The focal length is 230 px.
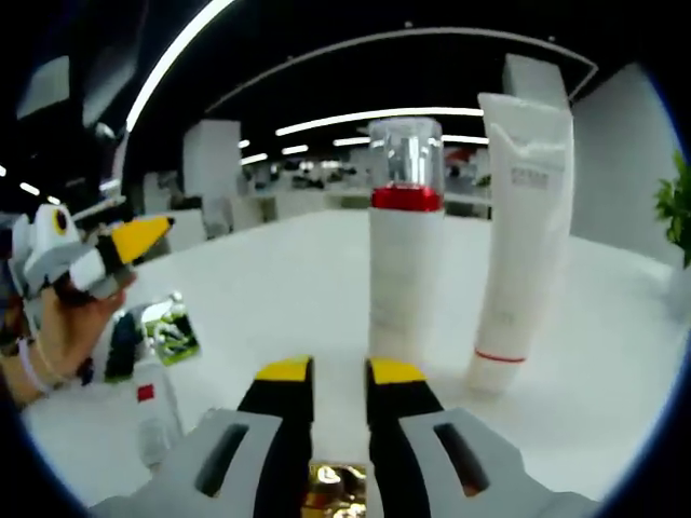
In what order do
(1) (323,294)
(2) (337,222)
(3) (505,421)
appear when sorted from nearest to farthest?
(3) (505,421) < (1) (323,294) < (2) (337,222)

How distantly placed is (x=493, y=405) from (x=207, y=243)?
2.289 feet

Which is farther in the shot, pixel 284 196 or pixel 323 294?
pixel 284 196

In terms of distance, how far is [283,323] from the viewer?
225 mm

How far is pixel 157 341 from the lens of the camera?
0.567ft

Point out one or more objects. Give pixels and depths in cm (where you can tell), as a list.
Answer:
- green sachet [172, 327]: 20.0 cm
- pump bottle [405, 254]: 11.1 cm
- small white tube [157, 417]

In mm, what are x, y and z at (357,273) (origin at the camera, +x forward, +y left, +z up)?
(342, -23, -23)

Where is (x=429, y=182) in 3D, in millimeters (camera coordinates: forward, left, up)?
(103, -43, 37)

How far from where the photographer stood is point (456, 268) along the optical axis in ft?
1.13

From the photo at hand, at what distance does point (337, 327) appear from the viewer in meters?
0.22

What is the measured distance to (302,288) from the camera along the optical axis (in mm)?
300

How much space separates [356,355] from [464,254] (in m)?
0.33

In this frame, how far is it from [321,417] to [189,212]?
6.943 ft

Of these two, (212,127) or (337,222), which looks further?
(212,127)

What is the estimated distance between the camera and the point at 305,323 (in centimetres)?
22.5

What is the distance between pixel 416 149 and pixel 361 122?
17.595 ft

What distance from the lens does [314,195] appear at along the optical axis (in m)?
2.75

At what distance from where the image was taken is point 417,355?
130 millimetres
